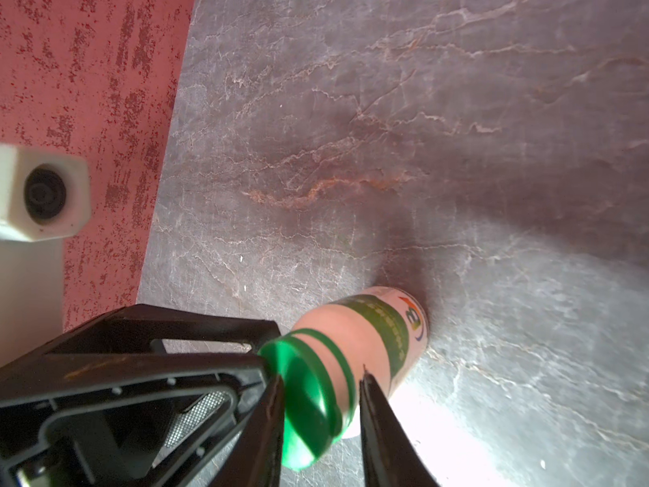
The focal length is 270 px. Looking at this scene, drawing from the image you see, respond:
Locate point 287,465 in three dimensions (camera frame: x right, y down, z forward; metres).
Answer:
(-0.012, 0.069, 0.092)

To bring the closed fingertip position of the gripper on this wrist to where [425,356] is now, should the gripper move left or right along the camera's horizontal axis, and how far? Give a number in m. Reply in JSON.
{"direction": "right", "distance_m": 0.067}

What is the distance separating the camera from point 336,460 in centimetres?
21.7

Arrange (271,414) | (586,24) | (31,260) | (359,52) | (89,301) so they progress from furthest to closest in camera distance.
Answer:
1. (89,301)
2. (359,52)
3. (586,24)
4. (31,260)
5. (271,414)

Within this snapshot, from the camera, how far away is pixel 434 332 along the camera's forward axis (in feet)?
0.572

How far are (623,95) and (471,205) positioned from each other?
7.5 cm

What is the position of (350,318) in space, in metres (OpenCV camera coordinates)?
(0.011, 0.029, 0.114)

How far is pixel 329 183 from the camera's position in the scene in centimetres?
22.4

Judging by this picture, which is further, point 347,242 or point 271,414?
point 347,242

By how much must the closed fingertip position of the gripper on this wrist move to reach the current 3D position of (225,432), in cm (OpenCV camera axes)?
(-3.3, 1.5, 0.3)

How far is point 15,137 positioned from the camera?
334mm

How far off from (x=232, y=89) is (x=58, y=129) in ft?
0.863

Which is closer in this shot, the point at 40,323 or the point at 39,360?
the point at 39,360

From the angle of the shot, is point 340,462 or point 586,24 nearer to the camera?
point 586,24

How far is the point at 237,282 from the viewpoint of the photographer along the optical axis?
0.295 meters

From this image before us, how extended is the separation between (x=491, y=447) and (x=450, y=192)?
0.136 m

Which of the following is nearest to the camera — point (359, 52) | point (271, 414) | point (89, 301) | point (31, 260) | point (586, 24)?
point (271, 414)

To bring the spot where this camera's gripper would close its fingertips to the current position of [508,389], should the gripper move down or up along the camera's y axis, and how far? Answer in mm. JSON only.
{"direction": "down", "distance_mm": 26}

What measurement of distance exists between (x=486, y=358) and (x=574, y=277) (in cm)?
5.8

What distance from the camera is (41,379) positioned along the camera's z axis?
84 mm

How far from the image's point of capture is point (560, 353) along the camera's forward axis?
0.139 meters

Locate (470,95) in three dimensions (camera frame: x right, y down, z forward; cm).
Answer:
(8.7, -8.3, 16.3)

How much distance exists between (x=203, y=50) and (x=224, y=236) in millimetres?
234

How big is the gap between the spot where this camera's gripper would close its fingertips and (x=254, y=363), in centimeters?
2.3

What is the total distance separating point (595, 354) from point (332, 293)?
5.92 inches

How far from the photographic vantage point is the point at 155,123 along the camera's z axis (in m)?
0.446

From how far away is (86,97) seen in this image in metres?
0.370
